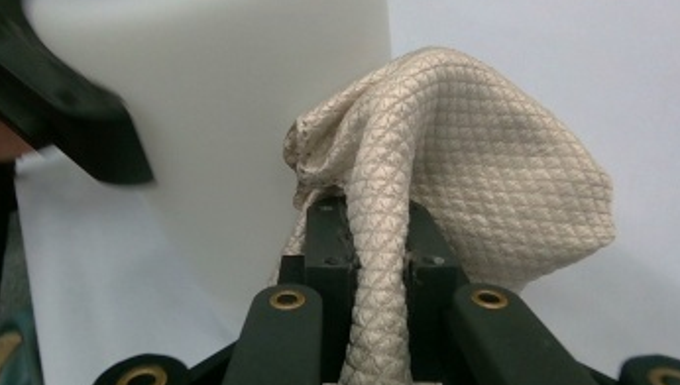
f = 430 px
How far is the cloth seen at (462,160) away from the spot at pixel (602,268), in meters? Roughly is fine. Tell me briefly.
approx 0.10 m
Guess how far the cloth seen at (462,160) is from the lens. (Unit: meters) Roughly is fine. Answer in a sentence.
I'd estimate 0.10 m.
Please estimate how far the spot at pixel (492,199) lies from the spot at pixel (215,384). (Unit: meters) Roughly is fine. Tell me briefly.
About 0.07 m.
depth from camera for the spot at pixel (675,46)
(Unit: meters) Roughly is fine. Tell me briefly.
Close to 0.26 m.
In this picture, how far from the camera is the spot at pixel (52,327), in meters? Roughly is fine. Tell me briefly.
Roughly 0.19 m from the viewpoint.
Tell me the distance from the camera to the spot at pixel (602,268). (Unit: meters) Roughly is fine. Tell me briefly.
0.16 m.
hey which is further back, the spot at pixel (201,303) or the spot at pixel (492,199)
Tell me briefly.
The spot at pixel (201,303).
